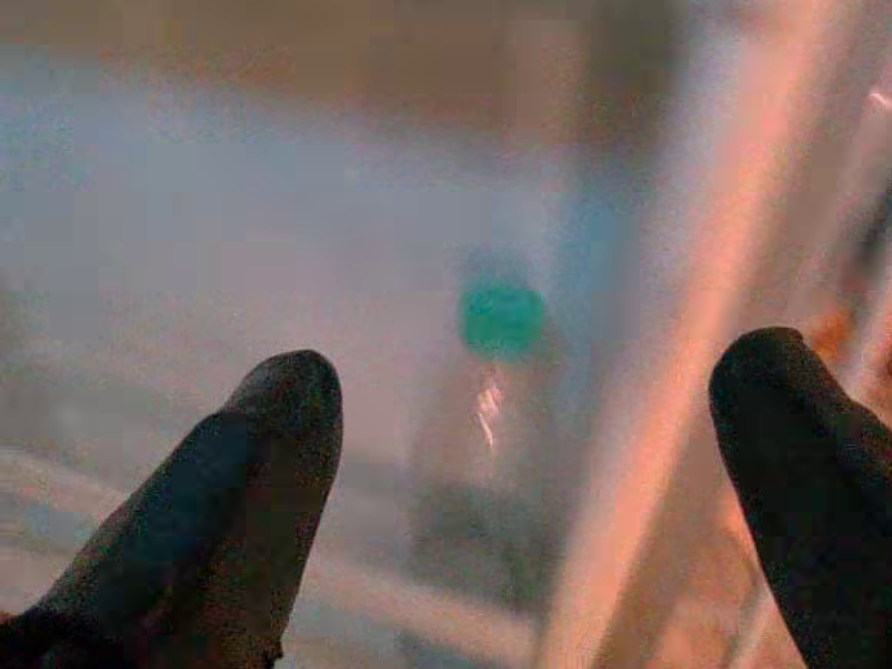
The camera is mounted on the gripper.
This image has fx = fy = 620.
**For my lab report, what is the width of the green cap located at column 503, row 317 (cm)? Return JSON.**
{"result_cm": 3.0}

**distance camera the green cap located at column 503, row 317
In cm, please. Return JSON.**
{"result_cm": 21.9}

